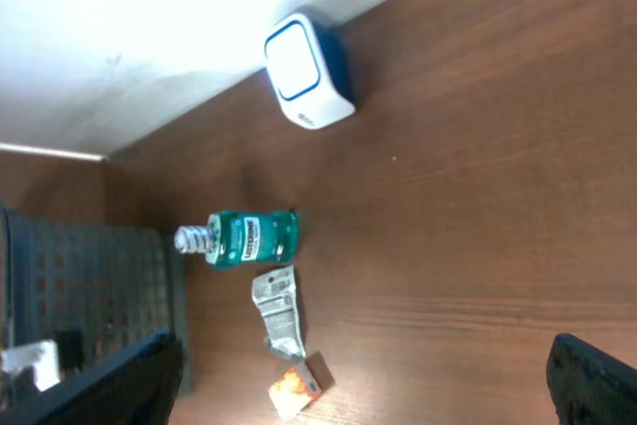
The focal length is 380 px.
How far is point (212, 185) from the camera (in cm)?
71.6
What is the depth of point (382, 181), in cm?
49.3
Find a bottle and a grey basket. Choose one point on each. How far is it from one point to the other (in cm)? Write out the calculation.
Bottle: at (242, 237), depth ≈ 49.8 cm
Grey basket: at (87, 279), depth ≈ 62.2 cm
Gap across the image ≈ 30.4 cm
Depth gap = 62.2 - 49.8 = 12.4 cm
Total distance = √(gap across the image² + depth gap²) = √(30.4² + 12.4²) = 32.8 cm
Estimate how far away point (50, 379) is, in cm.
37.5
